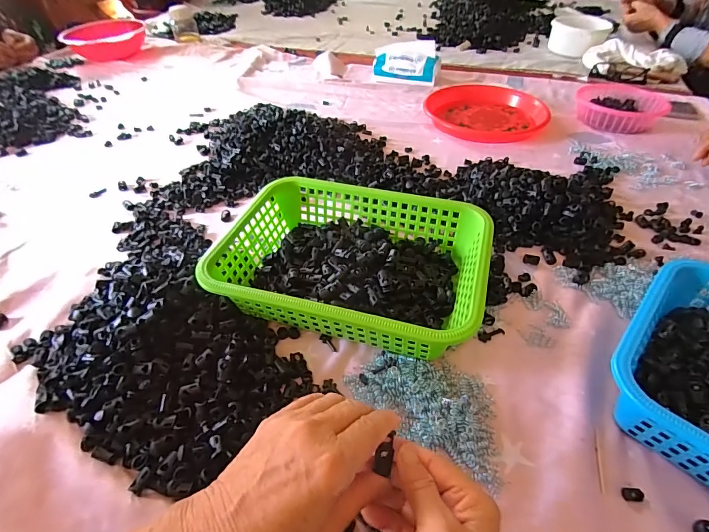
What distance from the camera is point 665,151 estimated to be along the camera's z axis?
2.394 feet

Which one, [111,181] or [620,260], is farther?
[111,181]

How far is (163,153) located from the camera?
0.742 metres

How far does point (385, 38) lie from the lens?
1.274 m

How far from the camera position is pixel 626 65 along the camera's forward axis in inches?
39.50

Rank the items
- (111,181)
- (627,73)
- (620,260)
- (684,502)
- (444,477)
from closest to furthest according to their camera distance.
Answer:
(444,477)
(684,502)
(620,260)
(111,181)
(627,73)

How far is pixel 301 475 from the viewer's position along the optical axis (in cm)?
21.4

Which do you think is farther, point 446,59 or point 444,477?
point 446,59

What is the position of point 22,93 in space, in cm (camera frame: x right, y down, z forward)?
(-80.6, -41.7, 93.0)

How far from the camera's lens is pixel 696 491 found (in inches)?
12.47

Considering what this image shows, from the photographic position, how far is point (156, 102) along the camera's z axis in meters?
0.926

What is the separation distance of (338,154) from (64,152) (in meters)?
0.559

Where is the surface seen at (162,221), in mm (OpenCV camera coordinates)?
(-293, -68, 584)

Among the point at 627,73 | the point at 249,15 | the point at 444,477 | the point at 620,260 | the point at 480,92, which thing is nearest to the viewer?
the point at 444,477

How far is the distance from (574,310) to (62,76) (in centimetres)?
130.1

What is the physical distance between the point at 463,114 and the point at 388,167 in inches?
12.11

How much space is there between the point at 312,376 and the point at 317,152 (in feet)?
1.349

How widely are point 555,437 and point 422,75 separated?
0.875 metres

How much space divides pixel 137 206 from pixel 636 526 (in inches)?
28.21

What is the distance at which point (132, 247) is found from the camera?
54.4cm

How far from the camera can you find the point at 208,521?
208mm

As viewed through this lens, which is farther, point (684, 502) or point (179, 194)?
point (179, 194)

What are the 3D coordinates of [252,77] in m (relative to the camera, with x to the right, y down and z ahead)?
(-0.273, -0.506, 1.030)
